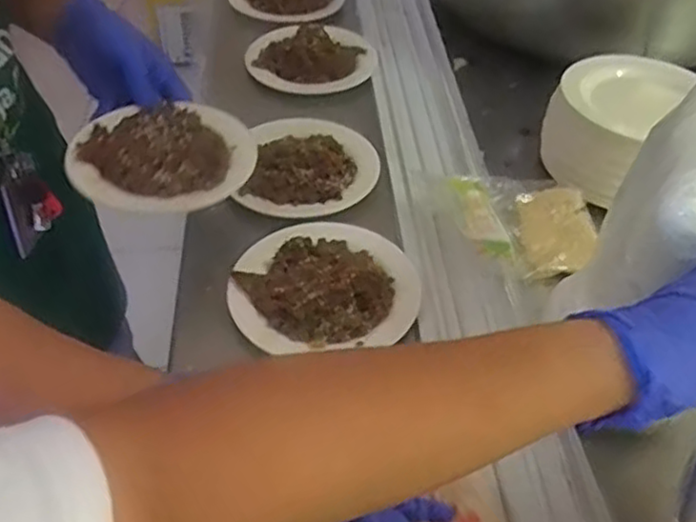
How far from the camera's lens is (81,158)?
574 mm

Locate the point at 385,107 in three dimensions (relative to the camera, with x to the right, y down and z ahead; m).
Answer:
(0.040, -0.165, 0.767)

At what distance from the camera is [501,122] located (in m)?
0.801

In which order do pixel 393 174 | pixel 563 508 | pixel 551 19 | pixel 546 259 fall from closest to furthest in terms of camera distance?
1. pixel 563 508
2. pixel 546 259
3. pixel 393 174
4. pixel 551 19

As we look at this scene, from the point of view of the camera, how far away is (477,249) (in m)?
0.567

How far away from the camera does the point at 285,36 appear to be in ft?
2.822

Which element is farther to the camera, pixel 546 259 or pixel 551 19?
pixel 551 19

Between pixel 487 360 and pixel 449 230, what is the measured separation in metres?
0.312

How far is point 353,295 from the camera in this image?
0.544 metres

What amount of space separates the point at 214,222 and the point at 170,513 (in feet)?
1.174

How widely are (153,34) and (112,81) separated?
7.497 ft

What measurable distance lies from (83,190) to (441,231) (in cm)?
29.1

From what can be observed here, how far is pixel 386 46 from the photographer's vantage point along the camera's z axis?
0.874 meters

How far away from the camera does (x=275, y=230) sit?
61.1 cm

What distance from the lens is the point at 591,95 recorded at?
2.198 feet

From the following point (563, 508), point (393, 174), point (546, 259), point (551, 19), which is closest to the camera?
point (563, 508)

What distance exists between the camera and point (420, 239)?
0.615 meters

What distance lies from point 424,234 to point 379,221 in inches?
1.74

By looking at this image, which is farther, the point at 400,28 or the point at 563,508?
the point at 400,28

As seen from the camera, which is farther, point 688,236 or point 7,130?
point 7,130

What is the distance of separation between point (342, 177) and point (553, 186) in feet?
0.621

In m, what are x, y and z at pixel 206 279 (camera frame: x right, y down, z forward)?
(-0.113, 0.015, 0.570)

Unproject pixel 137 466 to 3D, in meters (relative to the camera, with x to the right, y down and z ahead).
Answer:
(-0.077, 0.075, 0.262)
